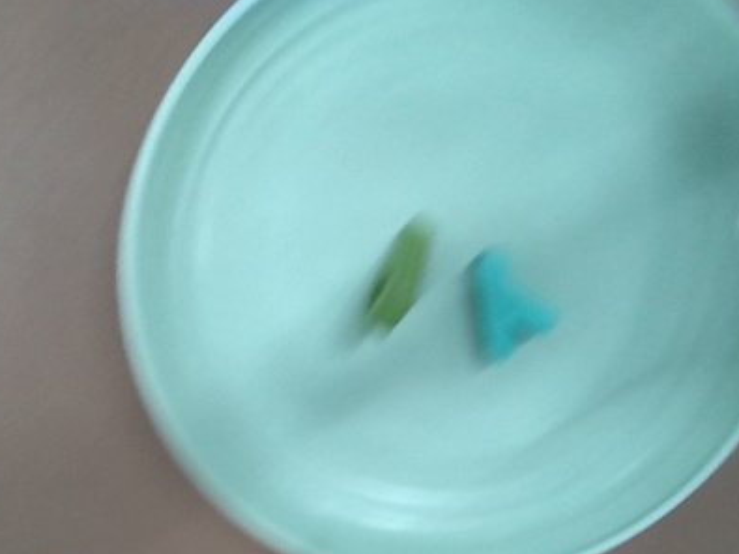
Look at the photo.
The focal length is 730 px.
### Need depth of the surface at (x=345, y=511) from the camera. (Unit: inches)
Approximately 9.2 in

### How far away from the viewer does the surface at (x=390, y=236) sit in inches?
Approximately 8.9 in

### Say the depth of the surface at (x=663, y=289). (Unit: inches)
Approximately 9.5 in

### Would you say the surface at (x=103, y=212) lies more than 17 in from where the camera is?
No

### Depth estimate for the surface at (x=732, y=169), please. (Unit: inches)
Approximately 8.9 in

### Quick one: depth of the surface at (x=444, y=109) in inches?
Approximately 8.7 in

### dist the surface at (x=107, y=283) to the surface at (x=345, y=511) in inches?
Approximately 4.2 in

